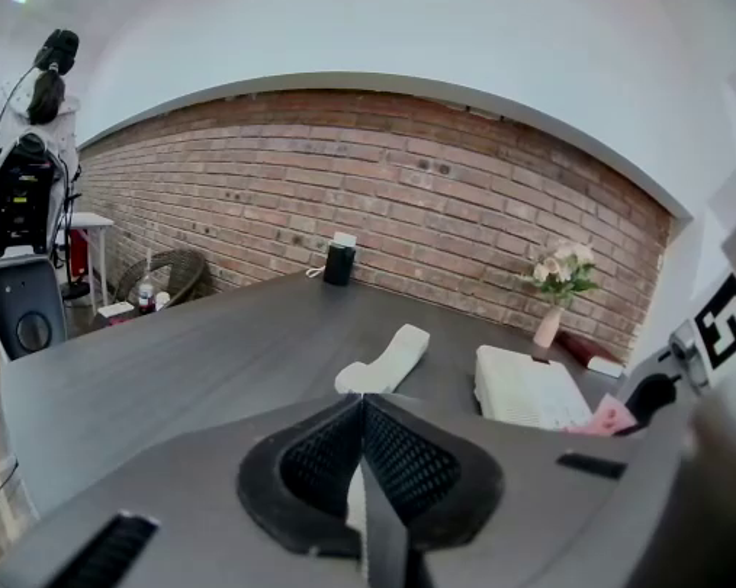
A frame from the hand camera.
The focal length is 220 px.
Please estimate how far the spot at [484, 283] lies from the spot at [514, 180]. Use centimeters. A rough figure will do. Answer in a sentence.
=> Going straight from the spot at [484, 283] to the spot at [514, 180] covers 36 cm.
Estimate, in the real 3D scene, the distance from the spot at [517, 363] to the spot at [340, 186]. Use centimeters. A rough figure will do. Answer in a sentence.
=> The spot at [517, 363] and the spot at [340, 186] sit about 72 cm from each other.
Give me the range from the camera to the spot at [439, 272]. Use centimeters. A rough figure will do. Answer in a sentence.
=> Seen from the camera, the spot at [439, 272] lies at a depth of 71 cm.
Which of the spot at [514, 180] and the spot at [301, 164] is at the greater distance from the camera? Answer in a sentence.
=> Of the two, the spot at [514, 180] and the spot at [301, 164], the farther is the spot at [301, 164].
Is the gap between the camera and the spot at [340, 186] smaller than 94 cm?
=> Yep.
